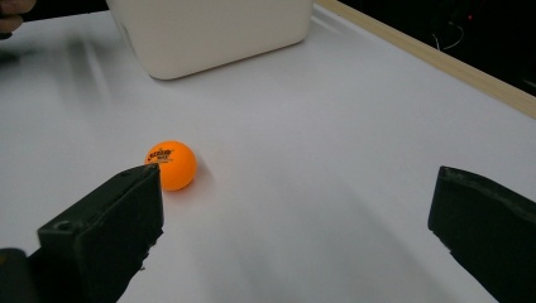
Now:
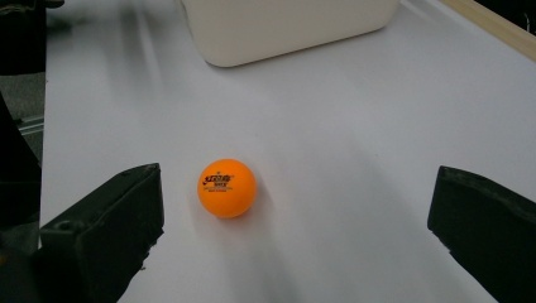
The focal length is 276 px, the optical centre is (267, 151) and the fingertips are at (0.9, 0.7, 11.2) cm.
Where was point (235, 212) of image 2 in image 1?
[179, 183]
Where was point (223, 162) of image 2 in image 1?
[165, 142]
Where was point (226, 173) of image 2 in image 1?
[167, 148]
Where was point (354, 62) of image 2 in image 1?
[280, 68]
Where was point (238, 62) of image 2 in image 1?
[179, 74]
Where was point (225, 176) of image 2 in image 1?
[166, 151]
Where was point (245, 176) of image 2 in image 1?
[185, 151]
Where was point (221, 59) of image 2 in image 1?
[163, 72]
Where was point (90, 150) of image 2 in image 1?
[44, 156]
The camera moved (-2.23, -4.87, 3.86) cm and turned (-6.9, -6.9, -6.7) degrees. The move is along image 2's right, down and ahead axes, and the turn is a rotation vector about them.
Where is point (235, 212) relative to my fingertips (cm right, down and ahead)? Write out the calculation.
Match in image 1: (179, 183)
Lens distortion: small
Without the rotation = (179, 183) rotated by (6.9, 6.9, 6.7) degrees = (214, 141)
Shift in y = 141 − 212 = -71 px
Pixels from centre = 141 − 151 = -10 px
Depth = (focal length × move down − pixels from centre × move ahead) ÷ shift = (276 × (-4.87) − (-10) × 3.86) ÷ (-71) = (-1344.12 − (-38.6)) ÷ (-71) = -1305.52 ÷ (-71) = 18.4 cm
Right of the camera = (x − centre x) × depth ÷ focal length = (235 − 267) × 18.4 ÷ 276 = -2.1 cm
Down from the camera = (y − centre y) × depth ÷ focal length = (212 − 151) × 18.4 ÷ 276 = 4.1 cm
From the fingertips = (right, down, depth) − fingertips = (-2.1, 4.1, 18.4) − (0.9, 0.7, 11.2) = (-3.0, 3.4, 7.2) cm
Between the fingers? no
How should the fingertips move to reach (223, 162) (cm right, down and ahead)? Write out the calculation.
Match in image 1: (165, 142)
Lens distortion: small
Without the rotation = (165, 142) rotated by (6.9, 6.9, 6.7) degrees = (204, 100)
Shift in y = 100 − 162 = -62 px
Pixels from centre = 100 − 151 = -51 px
Depth = (focal length × move down − pixels from centre × move ahead) ÷ shift = (276 × (-4.87) − (-51) × 3.86) ÷ (-62) = (-1344.12 − (-196.86)) ÷ (-62) = -1147.26 ÷ (-62) = 18.5 cm
Right of the camera = (x − centre x) × depth ÷ focal length = (223 − 267) × 18.5 ÷ 276 = -2.9 cm
Down from the camera = (y − centre y) × depth ÷ focal length = (162 − 151) × 18.5 ÷ 276 = 0.7 cm
From the fingertips = (right, down, depth) − fingertips = (-2.9, 0.7, 18.5) − (0.9, 0.7, 11.2) = (-3.8, 0.0, 7.3) cm
Between the fingers? no
